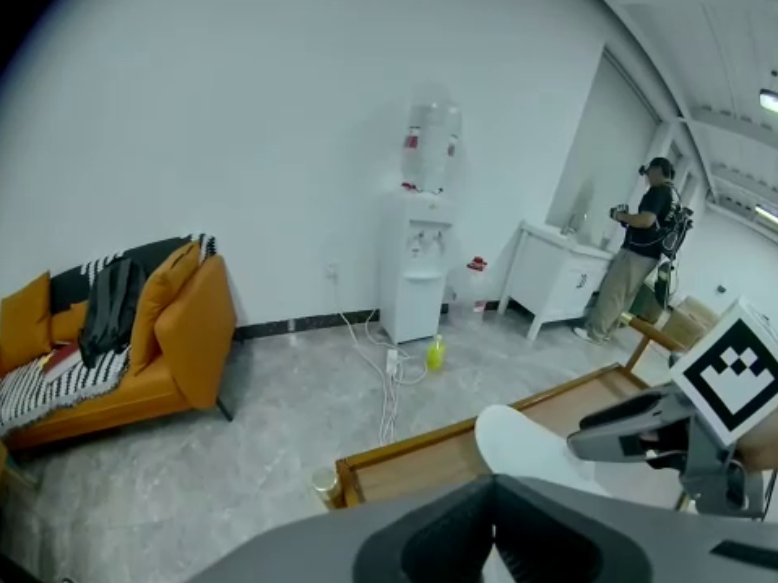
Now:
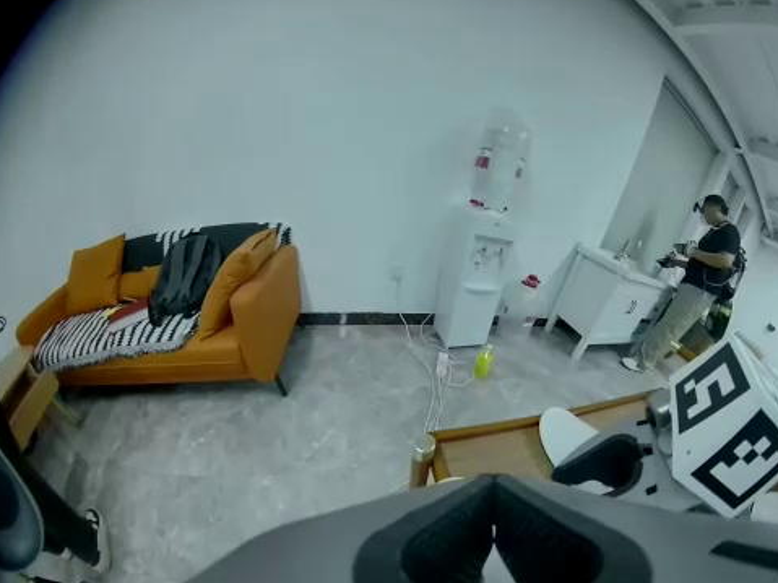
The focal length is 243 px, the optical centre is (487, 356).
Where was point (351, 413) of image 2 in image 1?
[301, 428]
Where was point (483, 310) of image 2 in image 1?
[428, 299]
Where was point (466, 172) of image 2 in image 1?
[396, 155]
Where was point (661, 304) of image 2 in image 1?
[608, 274]
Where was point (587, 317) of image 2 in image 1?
[538, 295]
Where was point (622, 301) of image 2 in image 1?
[572, 275]
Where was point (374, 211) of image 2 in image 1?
[300, 207]
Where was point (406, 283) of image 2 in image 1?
[344, 280]
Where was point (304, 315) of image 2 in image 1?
[241, 329]
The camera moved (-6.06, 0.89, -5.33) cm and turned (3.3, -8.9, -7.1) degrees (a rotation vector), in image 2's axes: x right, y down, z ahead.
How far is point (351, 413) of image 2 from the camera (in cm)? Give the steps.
Same point in image 1: (301, 428)
Lens distortion: too large to triangulate
Estimated depth ≈ 102.6 cm
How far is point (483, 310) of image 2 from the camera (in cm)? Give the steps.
Same point in image 1: (428, 299)
Lens distortion: small
Without the rotation = (428, 299) rotated by (-3.3, 8.9, 7.1) degrees = (474, 310)
Disparity in x = 474 - 483 = -9 px, too small to triangulate
Estimated depth ≈ 151.1 cm
